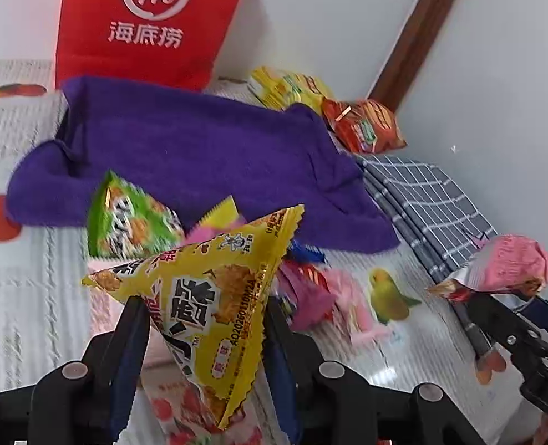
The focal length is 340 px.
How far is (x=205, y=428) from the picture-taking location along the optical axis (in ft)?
0.510

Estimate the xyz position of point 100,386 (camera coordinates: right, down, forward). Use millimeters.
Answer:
(-38, 38, 64)

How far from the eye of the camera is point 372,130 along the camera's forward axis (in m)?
0.554

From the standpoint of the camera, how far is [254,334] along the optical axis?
0.096m

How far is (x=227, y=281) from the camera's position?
100mm

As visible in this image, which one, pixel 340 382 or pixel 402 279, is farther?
pixel 402 279

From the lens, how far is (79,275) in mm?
203

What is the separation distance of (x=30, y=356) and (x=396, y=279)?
34.3 cm

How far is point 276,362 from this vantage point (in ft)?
0.288

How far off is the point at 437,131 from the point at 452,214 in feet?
0.864

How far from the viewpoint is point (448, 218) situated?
0.492m

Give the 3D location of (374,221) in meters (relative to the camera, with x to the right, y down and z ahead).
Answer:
(0.104, -0.001, 0.343)

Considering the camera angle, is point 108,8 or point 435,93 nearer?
point 108,8

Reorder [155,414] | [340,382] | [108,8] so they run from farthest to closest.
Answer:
[108,8]
[155,414]
[340,382]

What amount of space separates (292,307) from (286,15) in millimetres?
547

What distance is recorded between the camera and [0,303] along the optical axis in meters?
0.158

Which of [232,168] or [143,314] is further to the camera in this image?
[232,168]

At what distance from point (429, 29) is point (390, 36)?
3.98 inches

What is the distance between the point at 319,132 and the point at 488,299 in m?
0.338

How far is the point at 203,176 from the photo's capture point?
33.3cm

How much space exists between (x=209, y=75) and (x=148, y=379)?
41.9 centimetres

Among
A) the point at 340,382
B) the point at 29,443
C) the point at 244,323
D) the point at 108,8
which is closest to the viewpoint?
the point at 29,443

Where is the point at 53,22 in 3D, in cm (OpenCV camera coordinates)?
(-31.1, -30.5, 36.5)
